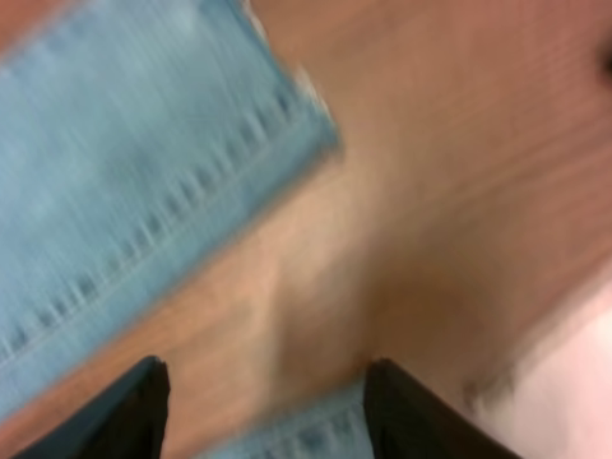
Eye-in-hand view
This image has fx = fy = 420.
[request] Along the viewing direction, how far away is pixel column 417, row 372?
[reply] 16.8 centimetres
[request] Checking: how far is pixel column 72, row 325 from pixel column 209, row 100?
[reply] 12.5 centimetres
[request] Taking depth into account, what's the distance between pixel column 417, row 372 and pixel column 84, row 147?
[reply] 18.0 centimetres
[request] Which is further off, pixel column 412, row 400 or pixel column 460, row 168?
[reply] Pixel column 460, row 168
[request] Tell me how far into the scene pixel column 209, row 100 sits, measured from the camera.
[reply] 18.4 centimetres
